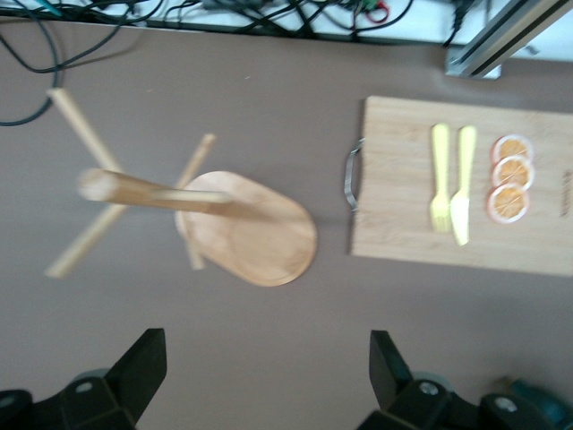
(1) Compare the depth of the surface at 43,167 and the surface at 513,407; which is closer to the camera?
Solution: Going with the surface at 513,407.
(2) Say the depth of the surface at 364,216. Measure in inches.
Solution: Its depth is about 20.2in.
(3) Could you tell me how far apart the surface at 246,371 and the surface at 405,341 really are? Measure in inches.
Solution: That's roughly 9.7in.
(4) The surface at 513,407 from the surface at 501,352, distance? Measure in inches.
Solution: 20.5in
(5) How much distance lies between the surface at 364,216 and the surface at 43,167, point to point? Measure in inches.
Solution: Approximately 19.9in.
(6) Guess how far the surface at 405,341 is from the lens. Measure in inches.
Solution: The camera is 20.6in from the surface at 405,341.
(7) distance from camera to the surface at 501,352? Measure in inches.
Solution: Roughly 20.5in from the viewpoint.
